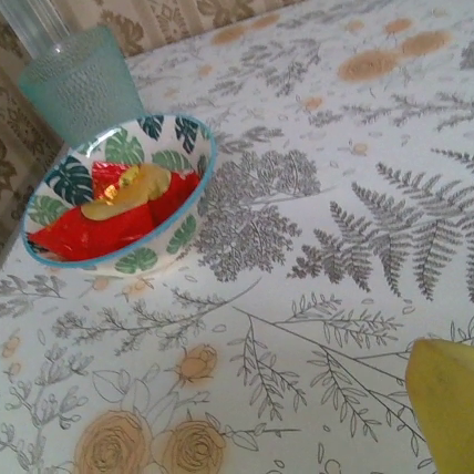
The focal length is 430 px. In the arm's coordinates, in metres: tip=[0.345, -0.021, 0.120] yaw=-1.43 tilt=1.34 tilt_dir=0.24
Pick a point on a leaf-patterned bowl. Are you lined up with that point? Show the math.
Leaf-patterned bowl: pixel (176, 142)
Where the gripper would land if it went straight down: below the picture
Offset right in the picture ≈ -0.029 m
Offset up in the picture ≈ 0.190 m
Picture right, in the arm's axes = (cos(yaw), sin(yaw)) = (cos(-1.43), sin(-1.43)) = (0.140, -0.990)
Picture up, in the arm's axes = (-sin(yaw), cos(yaw)) = (0.990, 0.140)
Move = offset right × picture right + offset up × picture up = -0.029 × (0.140, -0.990) + 0.190 × (0.990, 0.140) = (0.184, 0.055) m
Goal = tip + move = (0.345, -0.021) + (0.184, 0.055) = (0.529, 0.034) m
Length of the move = √(0.184² + 0.055²) = 0.192 m
Lined up (within 0.02 m)? 0.192 ≥ 0.02, so no
